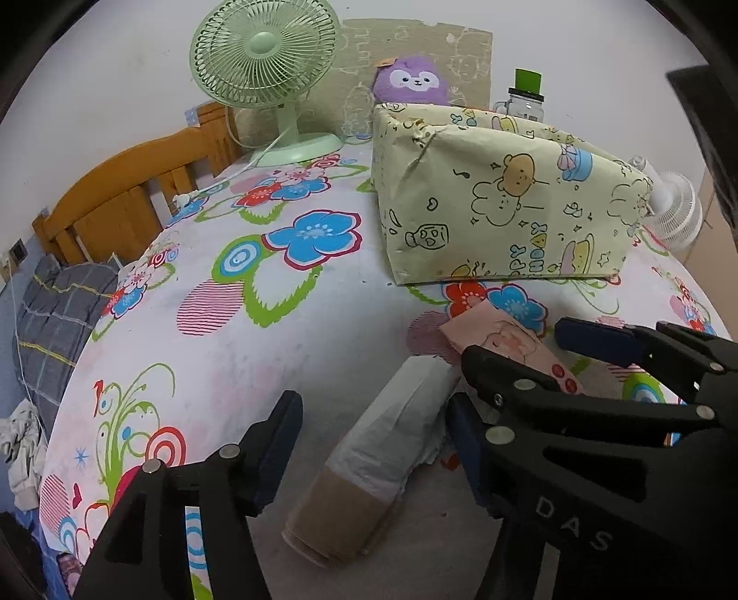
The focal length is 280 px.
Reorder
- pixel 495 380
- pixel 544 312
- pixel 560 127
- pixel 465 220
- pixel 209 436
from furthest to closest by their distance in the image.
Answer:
pixel 560 127 > pixel 544 312 > pixel 465 220 > pixel 209 436 > pixel 495 380

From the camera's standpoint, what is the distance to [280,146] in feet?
1.337

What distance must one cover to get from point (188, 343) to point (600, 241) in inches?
11.22

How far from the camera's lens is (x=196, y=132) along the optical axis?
415 millimetres

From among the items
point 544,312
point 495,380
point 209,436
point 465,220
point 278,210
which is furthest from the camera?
point 278,210

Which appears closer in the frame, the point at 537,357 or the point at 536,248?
the point at 537,357

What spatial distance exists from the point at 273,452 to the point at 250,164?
1.541 feet

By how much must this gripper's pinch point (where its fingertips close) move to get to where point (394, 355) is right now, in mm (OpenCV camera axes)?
(11, -18, 14)

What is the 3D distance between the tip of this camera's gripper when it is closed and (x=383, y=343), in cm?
3.1

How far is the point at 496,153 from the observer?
0.343ft

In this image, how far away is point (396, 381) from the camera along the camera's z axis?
11.7 cm

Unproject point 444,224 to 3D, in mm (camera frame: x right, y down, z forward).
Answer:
(37, -50, 137)

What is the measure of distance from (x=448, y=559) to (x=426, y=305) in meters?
0.134

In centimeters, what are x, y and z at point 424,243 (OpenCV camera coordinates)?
(2.8, -4.3, 14.7)

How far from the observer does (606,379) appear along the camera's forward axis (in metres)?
0.122

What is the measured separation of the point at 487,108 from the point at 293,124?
421mm

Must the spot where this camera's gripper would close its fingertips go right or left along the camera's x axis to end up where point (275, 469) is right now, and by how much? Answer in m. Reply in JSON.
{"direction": "left", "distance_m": 0.031}

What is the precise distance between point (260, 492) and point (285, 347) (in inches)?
3.61

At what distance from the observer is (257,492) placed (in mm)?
66

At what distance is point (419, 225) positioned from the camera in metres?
0.137

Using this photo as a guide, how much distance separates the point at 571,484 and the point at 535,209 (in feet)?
0.458

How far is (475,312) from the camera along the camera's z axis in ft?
0.489

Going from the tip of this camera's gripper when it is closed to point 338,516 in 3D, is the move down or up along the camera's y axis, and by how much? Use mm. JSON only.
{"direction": "down", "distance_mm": 34}

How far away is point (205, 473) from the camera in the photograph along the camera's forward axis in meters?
0.063

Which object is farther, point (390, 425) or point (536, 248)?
point (536, 248)

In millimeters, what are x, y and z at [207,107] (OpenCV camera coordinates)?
(-337, -438, 378)
